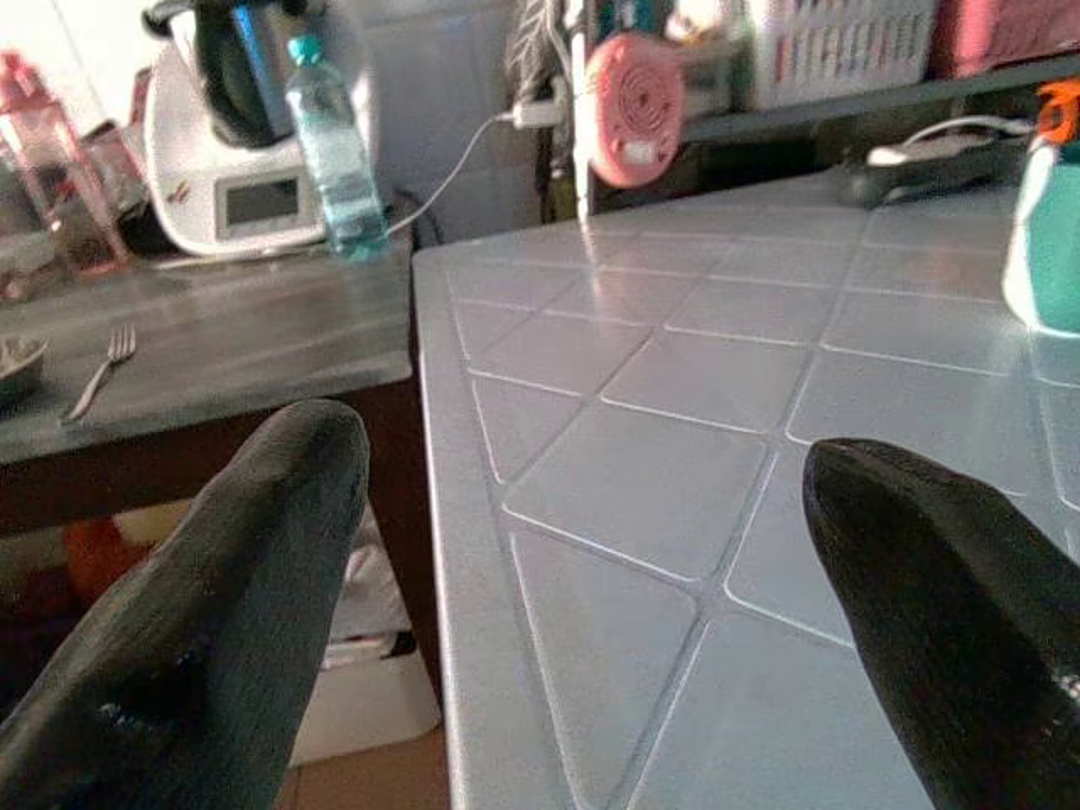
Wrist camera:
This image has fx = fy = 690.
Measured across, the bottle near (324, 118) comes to 0.06 metres.
